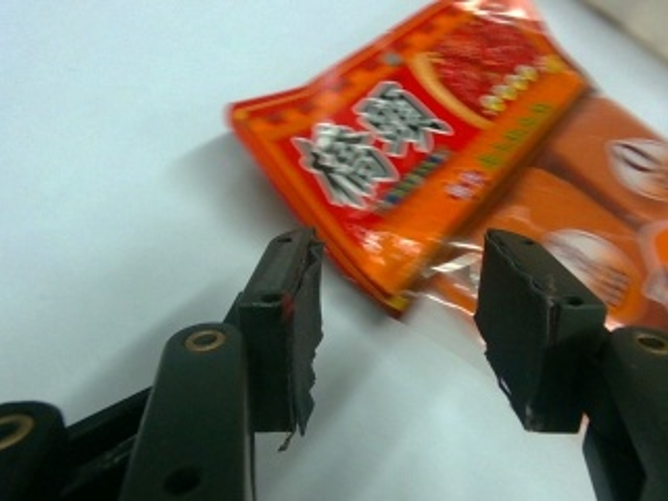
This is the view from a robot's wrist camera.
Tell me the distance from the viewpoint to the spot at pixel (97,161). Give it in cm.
Close to 15.9 cm.
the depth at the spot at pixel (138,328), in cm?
I'd estimate 13.5 cm.
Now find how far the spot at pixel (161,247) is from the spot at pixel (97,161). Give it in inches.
The distance is about 1.6 in.
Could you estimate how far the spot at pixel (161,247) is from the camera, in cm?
Close to 14.9 cm.
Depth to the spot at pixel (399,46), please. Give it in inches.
About 7.7 in from the camera.
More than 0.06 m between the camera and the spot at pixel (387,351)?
Yes
